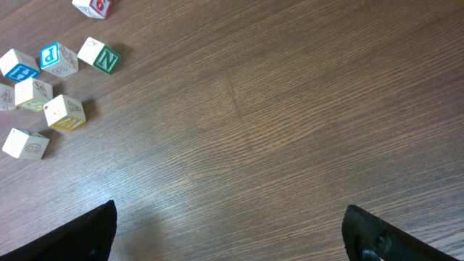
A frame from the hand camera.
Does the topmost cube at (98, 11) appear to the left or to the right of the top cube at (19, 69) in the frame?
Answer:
right
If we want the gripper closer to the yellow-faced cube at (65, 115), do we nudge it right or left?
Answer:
left
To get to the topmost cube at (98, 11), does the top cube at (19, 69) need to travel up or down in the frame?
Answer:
up
